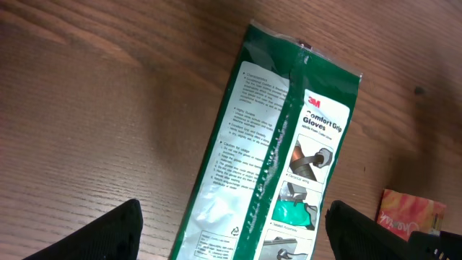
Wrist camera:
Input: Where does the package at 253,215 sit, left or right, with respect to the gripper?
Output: right
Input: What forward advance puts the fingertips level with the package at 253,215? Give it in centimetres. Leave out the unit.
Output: 8.9
